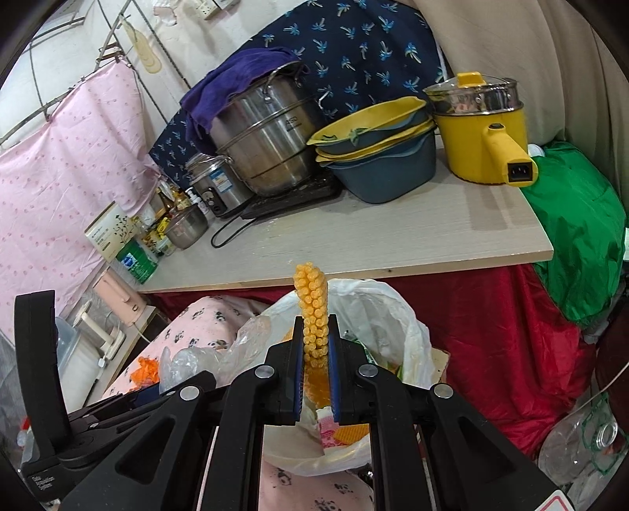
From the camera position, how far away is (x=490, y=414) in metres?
0.45

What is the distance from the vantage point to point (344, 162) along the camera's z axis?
0.35 m

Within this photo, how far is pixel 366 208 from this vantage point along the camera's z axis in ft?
1.39

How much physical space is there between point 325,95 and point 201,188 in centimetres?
53.4

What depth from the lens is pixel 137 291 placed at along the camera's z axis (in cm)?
88.0

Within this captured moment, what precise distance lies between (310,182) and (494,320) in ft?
1.60

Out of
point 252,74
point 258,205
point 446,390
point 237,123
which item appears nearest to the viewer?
point 446,390

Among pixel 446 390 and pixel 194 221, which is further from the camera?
pixel 194 221

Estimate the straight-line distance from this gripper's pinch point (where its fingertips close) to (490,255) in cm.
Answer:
22.1

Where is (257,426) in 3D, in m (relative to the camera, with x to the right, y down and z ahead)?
(-0.016, 0.044, 0.055)

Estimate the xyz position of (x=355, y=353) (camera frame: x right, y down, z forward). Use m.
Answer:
(0.015, 0.035, 0.091)

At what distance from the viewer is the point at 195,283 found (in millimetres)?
550

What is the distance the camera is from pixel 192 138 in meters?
0.51

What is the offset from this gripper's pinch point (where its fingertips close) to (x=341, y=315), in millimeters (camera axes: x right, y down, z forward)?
(37, 42, 236)

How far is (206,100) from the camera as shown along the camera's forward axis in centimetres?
37.0

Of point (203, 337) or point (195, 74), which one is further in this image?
point (195, 74)

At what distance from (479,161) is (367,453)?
40.2 centimetres

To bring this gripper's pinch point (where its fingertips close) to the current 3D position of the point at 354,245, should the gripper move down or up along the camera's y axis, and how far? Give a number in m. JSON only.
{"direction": "up", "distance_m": 0.064}

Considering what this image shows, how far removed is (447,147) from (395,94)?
1.043 ft

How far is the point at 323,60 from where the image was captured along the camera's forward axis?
576mm

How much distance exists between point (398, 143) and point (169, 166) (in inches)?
50.23

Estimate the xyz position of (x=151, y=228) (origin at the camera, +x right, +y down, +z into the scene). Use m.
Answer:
(-0.835, -0.184, 1.020)

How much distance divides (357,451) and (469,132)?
41.2 centimetres

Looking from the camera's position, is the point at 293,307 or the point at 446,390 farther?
the point at 293,307

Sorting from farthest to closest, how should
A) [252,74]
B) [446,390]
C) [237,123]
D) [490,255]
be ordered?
[237,123], [252,74], [490,255], [446,390]

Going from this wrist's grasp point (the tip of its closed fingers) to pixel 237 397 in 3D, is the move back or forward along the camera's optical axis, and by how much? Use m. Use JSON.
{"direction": "back", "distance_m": 0.066}

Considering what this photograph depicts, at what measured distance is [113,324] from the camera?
76.0 centimetres
